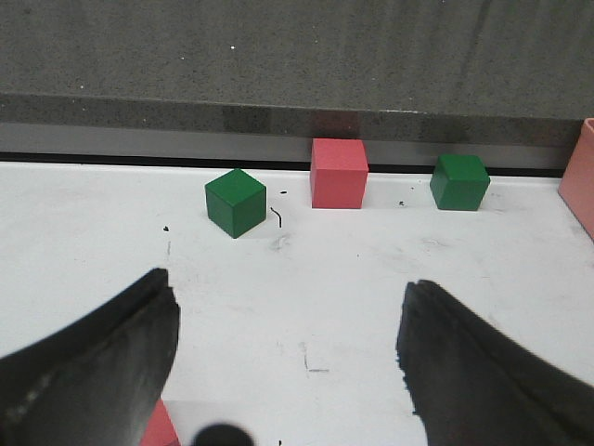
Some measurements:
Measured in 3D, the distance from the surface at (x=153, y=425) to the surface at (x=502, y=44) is 682 millimetres.
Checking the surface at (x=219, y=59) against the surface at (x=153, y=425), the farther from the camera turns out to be the surface at (x=219, y=59).
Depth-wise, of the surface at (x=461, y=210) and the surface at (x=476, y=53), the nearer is the surface at (x=461, y=210).
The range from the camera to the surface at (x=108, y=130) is 546 millimetres.
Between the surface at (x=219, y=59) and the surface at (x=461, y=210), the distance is 361 millimetres.
